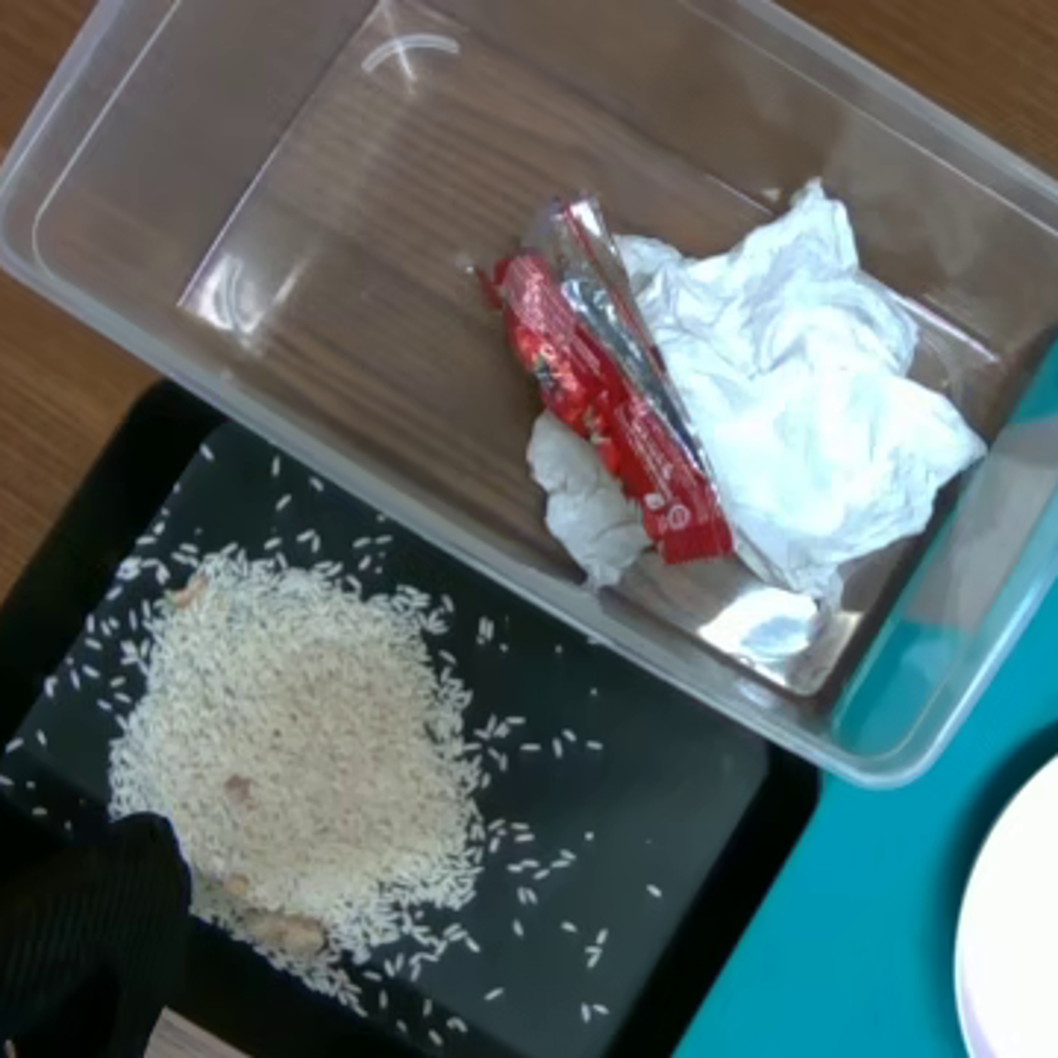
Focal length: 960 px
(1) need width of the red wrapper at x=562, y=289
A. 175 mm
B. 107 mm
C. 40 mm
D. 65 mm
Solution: C.
